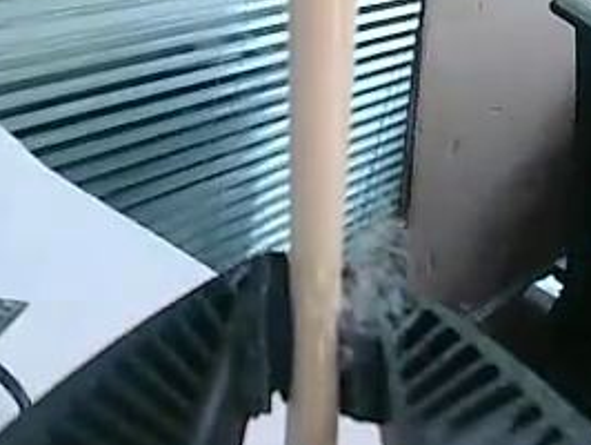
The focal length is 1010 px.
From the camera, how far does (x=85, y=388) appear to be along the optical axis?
0.105 metres

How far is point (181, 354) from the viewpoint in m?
0.111

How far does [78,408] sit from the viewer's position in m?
0.103

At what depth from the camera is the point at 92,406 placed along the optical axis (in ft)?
0.338
